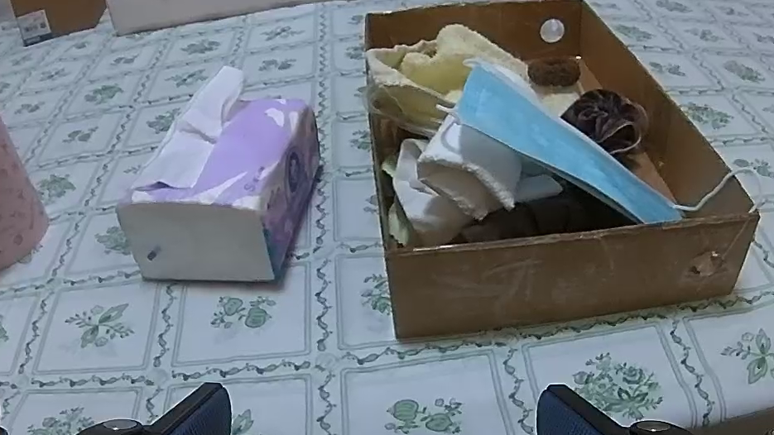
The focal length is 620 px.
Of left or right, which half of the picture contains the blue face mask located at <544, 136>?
right

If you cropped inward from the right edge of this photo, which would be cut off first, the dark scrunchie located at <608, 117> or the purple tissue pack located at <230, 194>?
the dark scrunchie

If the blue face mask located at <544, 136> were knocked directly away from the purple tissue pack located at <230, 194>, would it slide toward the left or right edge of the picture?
right

